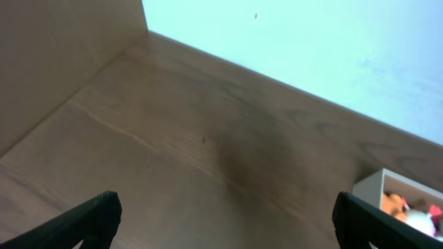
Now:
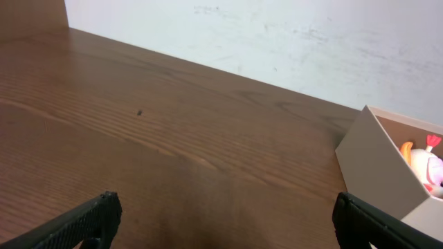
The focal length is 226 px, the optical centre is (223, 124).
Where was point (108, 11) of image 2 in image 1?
[178, 21]
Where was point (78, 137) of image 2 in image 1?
[166, 165]
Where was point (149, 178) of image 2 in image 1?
[208, 202]
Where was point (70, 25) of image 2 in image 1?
[149, 29]
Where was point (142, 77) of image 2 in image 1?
[206, 98]
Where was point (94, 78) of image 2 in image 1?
[171, 101]
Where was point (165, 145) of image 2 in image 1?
[219, 174]
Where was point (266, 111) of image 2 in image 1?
[305, 136]
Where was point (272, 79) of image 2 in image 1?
[321, 94]
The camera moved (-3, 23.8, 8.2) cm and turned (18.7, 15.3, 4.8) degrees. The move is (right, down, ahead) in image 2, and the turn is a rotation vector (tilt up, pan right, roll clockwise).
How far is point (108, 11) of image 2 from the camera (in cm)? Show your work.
Match in image 1: (178, 21)
Lens distortion: small
Corrected for the turn = (178, 21) rotated by (-18.7, -15.3, -4.8) degrees = (111, 102)
Parallax in y = 102 - 11 = 91 px
Pixels from centre = 102 - 124 = -22 px
Depth = (focal length * move down - pixels from centre * move ahead) / parallax = (226 * 23.8 - (-22) * 8.2) / 91 = (5378.8 - (-180.4)) / 91 = 5559.2 / 91 = 61.1 cm
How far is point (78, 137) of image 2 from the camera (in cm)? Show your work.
Match in image 1: (166, 165)
Lens distortion: small
Corrected for the turn = (166, 165) rotated by (-18.7, -15.3, -4.8) degrees = (90, 270)
Parallax in y = 270 - 137 = 133 px
Pixels from centre = 270 - 124 = 146 px
Depth = (focal length * move down - pixels from centre * move ahead) / parallax = (226 * 23.8 - 146 * 8.2) / 133 = (5378.8 - 1197.2) / 133 = 4181.6 / 133 = 31.4 cm
